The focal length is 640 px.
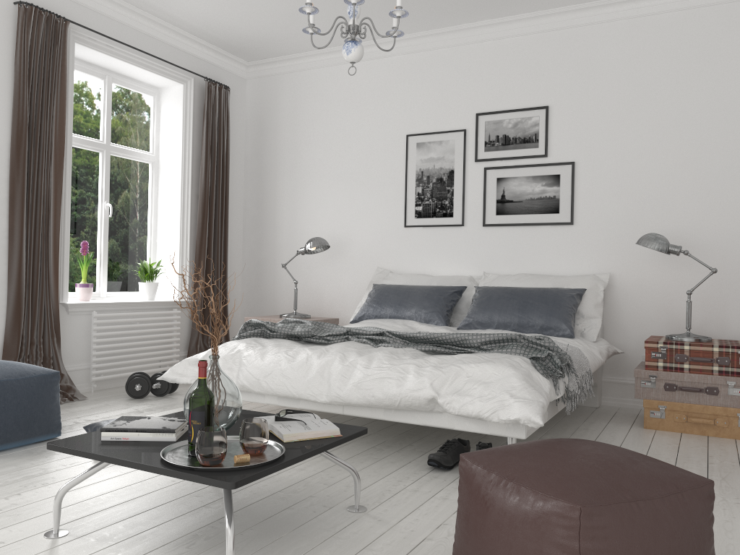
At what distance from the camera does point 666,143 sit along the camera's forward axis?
15.2 feet

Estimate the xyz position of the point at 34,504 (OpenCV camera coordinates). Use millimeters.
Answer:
(-1291, 871, 2465)

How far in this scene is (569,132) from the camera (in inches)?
196

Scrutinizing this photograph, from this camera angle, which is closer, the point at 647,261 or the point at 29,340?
the point at 29,340

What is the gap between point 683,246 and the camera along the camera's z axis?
4586 mm

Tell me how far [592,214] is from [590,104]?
847mm

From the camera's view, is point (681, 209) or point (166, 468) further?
point (681, 209)

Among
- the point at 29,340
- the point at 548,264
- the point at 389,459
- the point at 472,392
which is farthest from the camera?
the point at 548,264

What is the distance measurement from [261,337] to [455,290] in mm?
1675

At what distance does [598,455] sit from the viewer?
1783mm

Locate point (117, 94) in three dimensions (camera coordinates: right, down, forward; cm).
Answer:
(-217, -157, 550)

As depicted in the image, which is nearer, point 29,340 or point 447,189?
point 29,340

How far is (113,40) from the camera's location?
198 inches

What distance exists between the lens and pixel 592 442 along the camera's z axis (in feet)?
6.32

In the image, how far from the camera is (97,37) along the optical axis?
489cm

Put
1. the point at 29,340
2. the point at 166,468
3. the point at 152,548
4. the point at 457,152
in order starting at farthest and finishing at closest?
the point at 457,152
the point at 29,340
the point at 152,548
the point at 166,468

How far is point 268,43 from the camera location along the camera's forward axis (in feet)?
19.1

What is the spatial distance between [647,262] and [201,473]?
3849mm

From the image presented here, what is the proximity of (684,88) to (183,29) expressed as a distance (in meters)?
4.06

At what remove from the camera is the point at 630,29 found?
478 cm

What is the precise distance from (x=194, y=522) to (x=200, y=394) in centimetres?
59

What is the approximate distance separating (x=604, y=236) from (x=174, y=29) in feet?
13.0

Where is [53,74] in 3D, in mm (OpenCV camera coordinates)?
(-2213, -1421, 4476)
